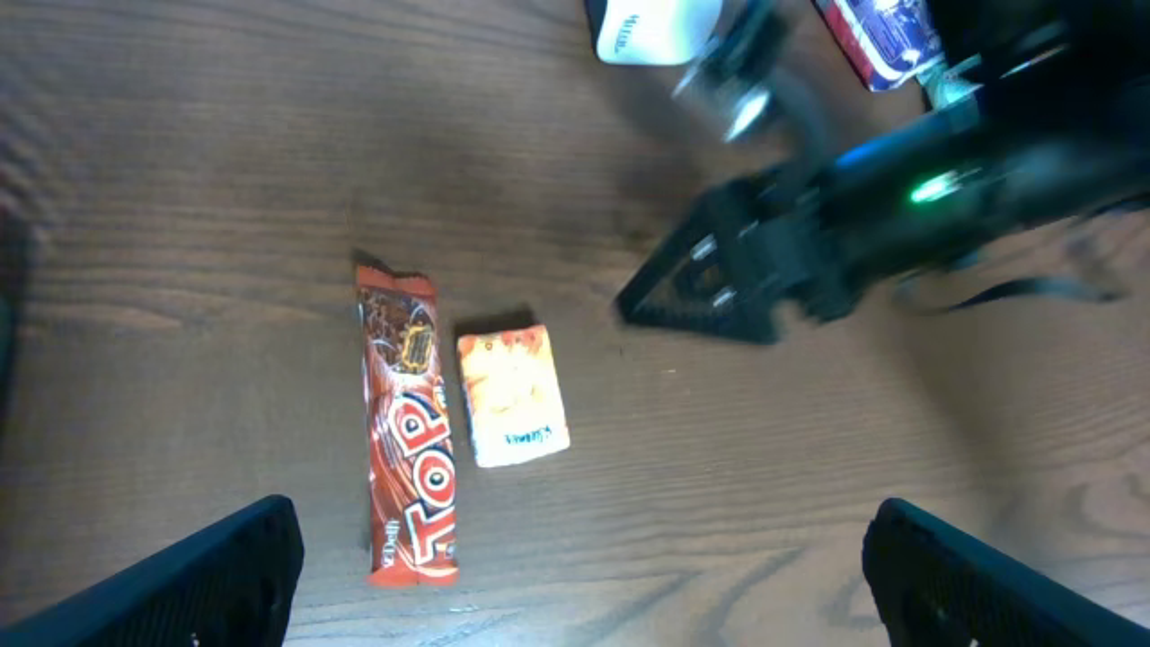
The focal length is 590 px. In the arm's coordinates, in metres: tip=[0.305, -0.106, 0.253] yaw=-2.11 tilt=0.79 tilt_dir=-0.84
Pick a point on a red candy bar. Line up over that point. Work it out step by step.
Red candy bar: at (408, 432)
Where the gripper would land: (450, 508)
Offset right in the picture ≈ -0.026 m
Offset up in the picture ≈ 0.041 m
Picture right, in the arm's axes = (cos(yaw), sin(yaw)) = (cos(-2.11), sin(-2.11)) = (-0.513, -0.858)
Picture up, in the arm's axes = (-sin(yaw), cos(yaw)) = (0.858, -0.513)
Move = offset right × picture right + offset up × picture up = -0.026 × (-0.513, -0.858) + 0.041 × (0.858, -0.513) = (0.049, 0.001) m
Target = tip + move = (0.305, -0.106) + (0.049, 0.001) = (0.354, -0.105) m
Length of the move = √(0.049² + 0.001²) = 0.049 m
Lined up before moving (within 0.02 m)? 0.049 ≥ 0.02, so no
